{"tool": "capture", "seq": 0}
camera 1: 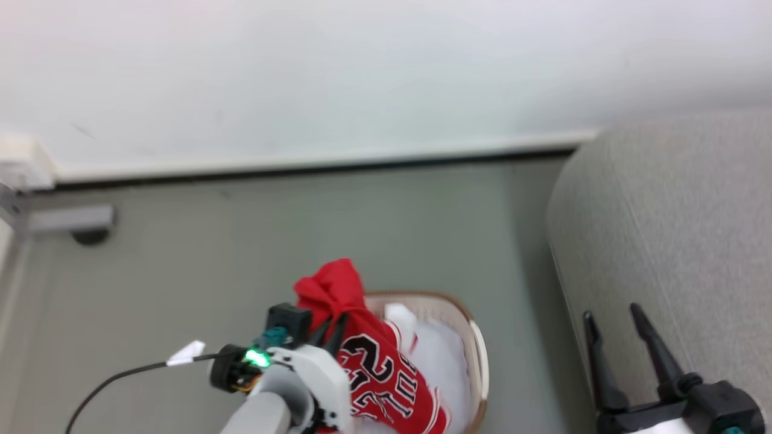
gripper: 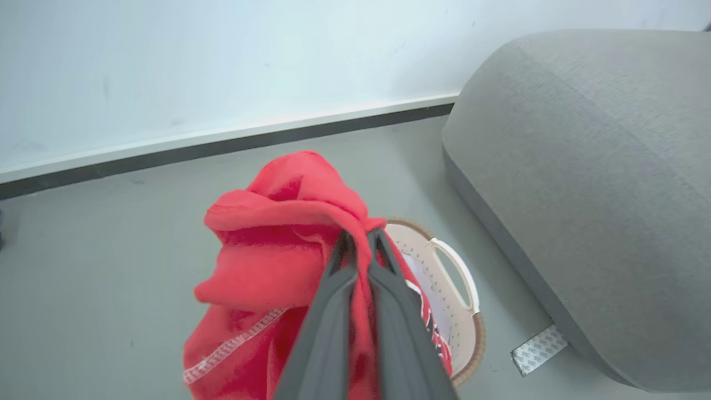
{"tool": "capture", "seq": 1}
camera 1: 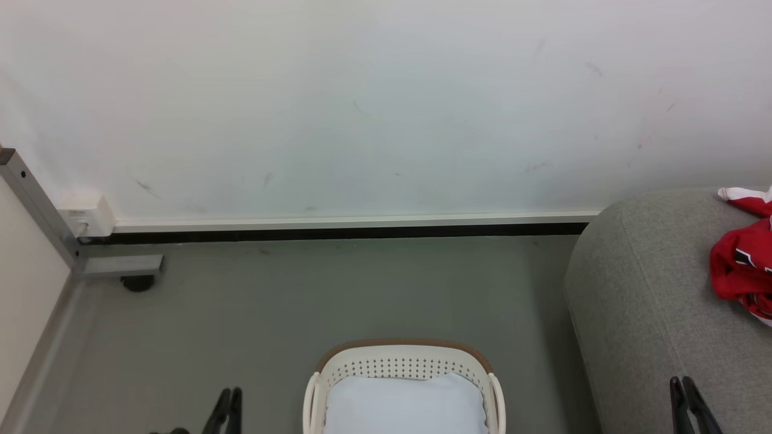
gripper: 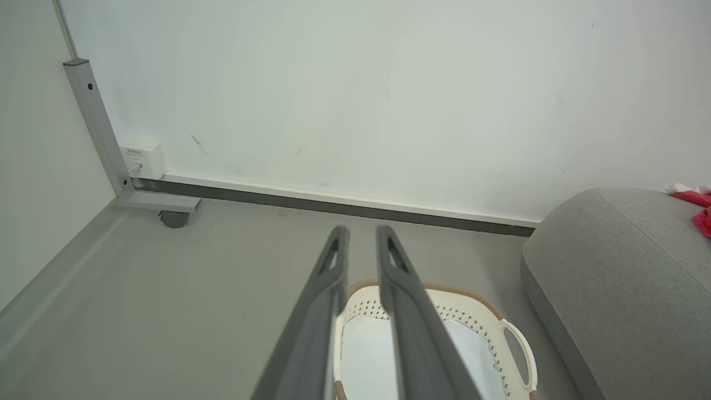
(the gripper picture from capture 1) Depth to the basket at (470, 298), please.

Its depth is about 502 mm.

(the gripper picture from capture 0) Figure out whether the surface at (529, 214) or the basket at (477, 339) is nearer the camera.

The basket at (477, 339), it seems.

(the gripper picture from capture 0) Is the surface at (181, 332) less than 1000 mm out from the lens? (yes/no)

Yes.

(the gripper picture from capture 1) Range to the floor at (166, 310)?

That's 532 mm.

